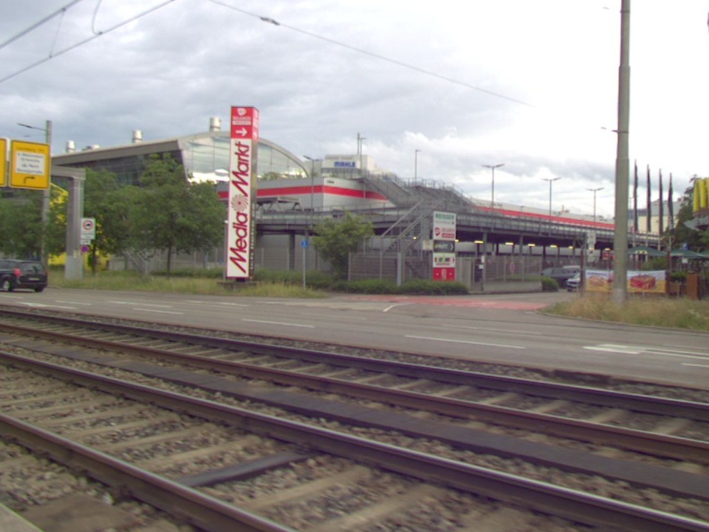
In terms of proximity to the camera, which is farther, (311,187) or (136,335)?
(311,187)

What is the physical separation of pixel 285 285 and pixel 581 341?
32290 mm

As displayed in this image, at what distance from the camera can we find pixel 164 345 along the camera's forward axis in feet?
43.3

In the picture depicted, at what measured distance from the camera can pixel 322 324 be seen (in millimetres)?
18654

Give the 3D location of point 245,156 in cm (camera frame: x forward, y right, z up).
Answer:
(3870, -577, 573)

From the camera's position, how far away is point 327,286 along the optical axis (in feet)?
140

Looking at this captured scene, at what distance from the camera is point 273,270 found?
48.3 meters

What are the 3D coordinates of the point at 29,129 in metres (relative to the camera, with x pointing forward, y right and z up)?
(52.54, -22.85, 9.48)

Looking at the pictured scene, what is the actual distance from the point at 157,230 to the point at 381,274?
1419 centimetres

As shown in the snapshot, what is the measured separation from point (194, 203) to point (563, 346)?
1326 inches

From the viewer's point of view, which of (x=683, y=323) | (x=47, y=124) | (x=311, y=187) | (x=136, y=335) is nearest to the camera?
(x=136, y=335)

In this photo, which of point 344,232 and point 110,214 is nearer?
point 344,232

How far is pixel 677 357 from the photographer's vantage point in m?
11.6

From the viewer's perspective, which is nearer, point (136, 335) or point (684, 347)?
point (684, 347)

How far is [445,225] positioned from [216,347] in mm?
30538

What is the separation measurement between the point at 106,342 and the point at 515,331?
362 inches

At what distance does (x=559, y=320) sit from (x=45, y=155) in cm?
3569

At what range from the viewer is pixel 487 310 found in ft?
88.9

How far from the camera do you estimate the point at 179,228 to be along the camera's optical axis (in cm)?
4292

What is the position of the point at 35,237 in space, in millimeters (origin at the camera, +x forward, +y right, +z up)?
(51190, -21773, 1950)

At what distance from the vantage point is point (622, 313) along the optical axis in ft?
67.7

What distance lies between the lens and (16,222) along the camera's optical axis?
58.1 m

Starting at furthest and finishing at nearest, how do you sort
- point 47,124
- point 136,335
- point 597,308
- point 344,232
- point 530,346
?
point 47,124 → point 344,232 → point 597,308 → point 136,335 → point 530,346
